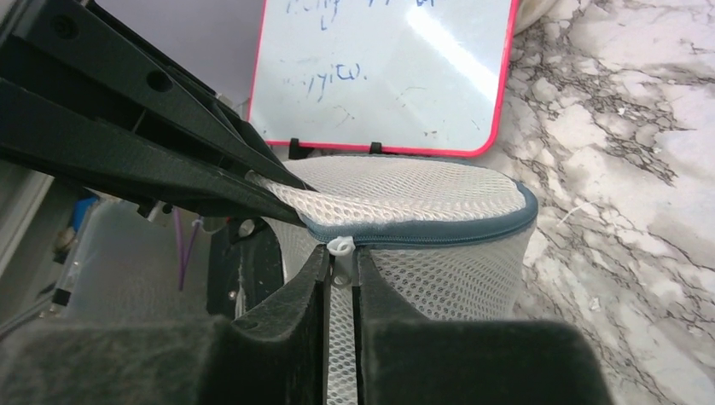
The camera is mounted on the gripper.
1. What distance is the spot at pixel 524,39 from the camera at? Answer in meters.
0.466 meters
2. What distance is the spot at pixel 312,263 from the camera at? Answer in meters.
0.120 meters
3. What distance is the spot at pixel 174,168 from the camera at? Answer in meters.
0.148 meters
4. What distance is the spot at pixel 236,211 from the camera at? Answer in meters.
0.170 meters
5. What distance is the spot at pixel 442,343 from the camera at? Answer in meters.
0.032 meters
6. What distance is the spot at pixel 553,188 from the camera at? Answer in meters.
0.338 meters
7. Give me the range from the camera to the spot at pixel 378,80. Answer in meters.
0.450 meters
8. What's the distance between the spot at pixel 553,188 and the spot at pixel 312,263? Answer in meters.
0.294 meters
